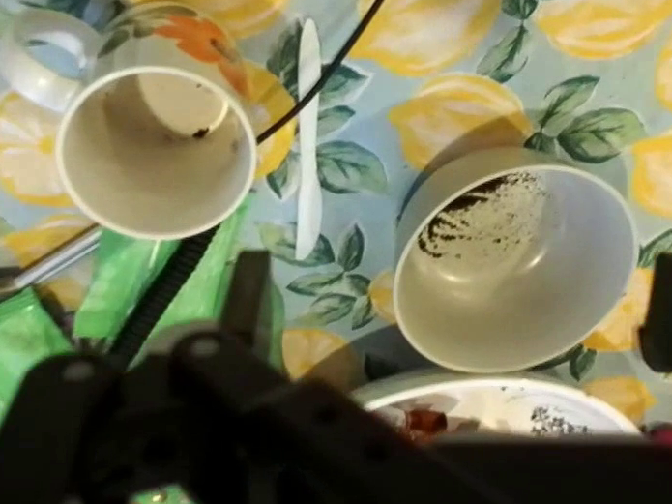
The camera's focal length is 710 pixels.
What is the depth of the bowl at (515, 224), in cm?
41.8
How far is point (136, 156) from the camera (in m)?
0.370
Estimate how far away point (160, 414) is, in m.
0.111
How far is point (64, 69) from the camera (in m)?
0.337
